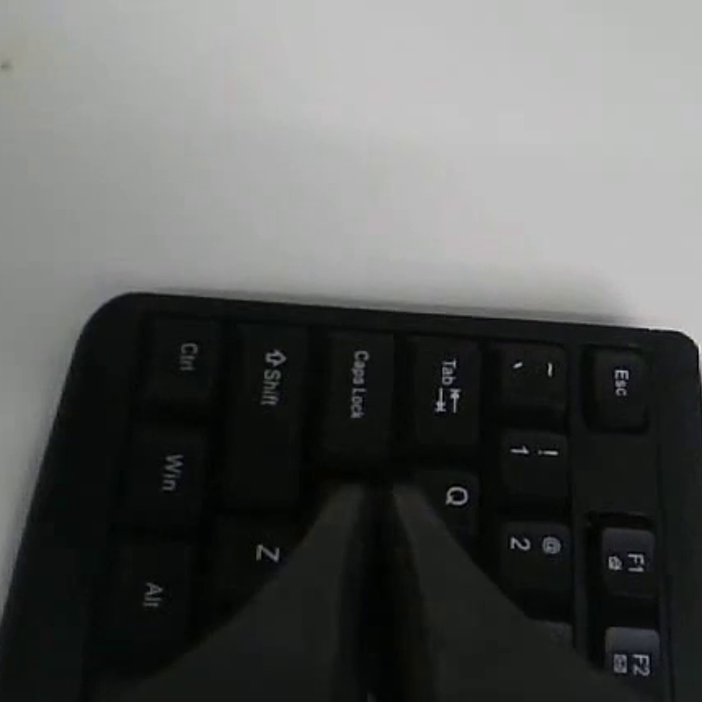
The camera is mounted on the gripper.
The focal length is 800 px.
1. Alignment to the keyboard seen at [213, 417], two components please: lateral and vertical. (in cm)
3.4 centimeters to the left and 0.2 centimeters up
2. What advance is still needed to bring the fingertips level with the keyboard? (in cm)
5.7 centimeters
